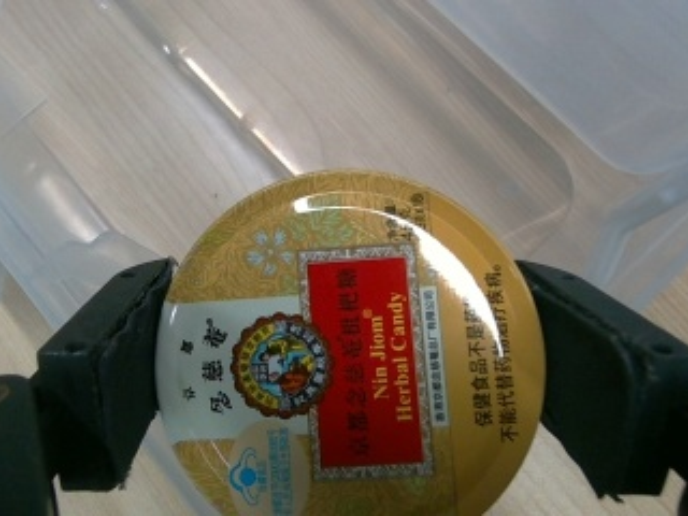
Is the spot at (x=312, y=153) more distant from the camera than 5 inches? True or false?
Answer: True.
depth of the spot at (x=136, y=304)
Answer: 2.9 inches.
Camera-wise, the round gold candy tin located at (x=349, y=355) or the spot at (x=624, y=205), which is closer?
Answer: The round gold candy tin located at (x=349, y=355).
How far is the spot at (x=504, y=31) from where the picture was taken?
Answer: 9.2 inches.
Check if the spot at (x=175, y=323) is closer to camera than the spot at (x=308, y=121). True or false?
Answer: True.
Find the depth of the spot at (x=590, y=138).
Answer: 8.9 inches.
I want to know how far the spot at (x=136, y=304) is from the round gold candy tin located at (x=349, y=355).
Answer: 1.4 inches.
